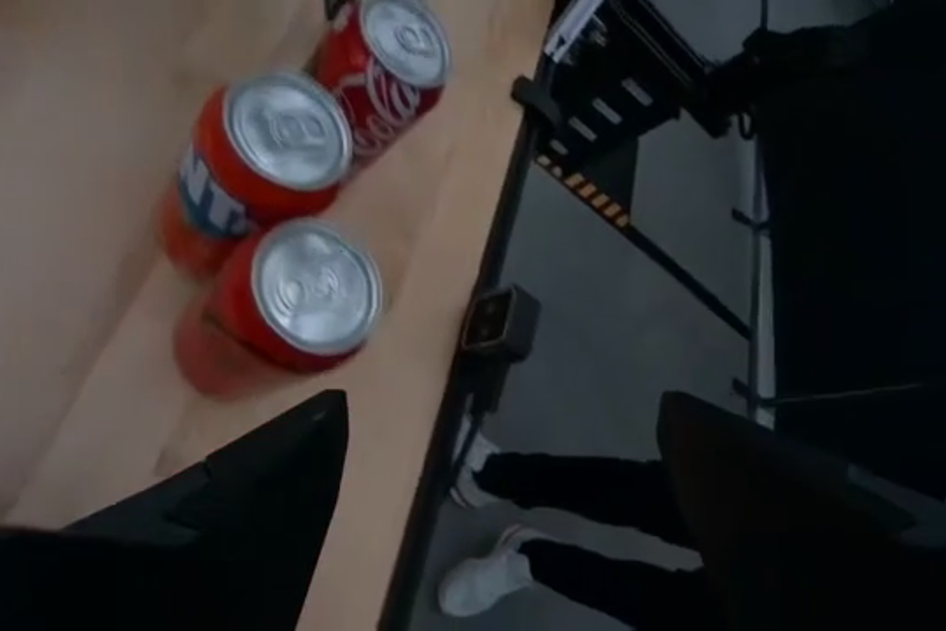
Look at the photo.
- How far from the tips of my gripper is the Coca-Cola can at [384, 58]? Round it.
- Approx. 22 centimeters
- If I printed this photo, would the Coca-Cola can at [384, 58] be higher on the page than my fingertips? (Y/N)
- Y
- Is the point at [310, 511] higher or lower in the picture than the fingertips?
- Lower
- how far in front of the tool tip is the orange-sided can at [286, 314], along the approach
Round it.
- Approx. 10 centimeters
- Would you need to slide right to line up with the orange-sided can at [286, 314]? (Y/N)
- N
